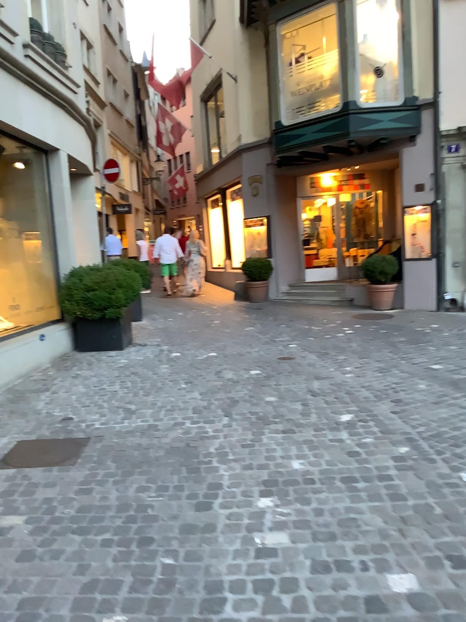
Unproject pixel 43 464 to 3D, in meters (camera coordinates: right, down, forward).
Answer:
(-1.18, 1.00, 3.22)

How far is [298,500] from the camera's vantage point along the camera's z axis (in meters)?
2.65

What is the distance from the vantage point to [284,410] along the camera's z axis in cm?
413

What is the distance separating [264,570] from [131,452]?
1531 millimetres

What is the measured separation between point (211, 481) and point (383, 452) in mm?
1101

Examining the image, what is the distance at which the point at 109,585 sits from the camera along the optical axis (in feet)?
6.52

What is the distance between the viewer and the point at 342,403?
167 inches

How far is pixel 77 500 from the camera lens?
2.73 meters

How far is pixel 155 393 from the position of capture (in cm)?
469

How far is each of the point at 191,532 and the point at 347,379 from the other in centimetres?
292

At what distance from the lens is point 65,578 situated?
205 centimetres

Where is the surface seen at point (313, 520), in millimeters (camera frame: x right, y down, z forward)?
(385, 1024, 2449)

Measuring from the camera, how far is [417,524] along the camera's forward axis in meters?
2.37

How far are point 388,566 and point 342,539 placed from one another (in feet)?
0.83

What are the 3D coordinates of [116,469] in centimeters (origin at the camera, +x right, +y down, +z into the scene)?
(-70, 100, 312)

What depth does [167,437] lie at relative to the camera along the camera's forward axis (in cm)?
360
